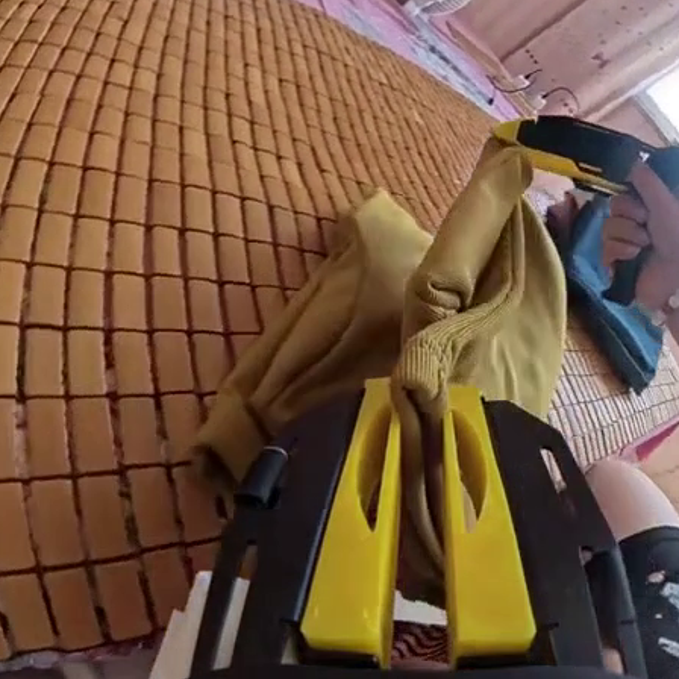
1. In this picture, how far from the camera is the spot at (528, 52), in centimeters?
157.6
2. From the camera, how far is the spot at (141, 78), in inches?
12.0
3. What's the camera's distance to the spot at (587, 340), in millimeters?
556
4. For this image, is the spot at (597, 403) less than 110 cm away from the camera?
yes
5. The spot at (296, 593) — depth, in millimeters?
65
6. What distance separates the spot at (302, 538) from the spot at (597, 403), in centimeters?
53.7
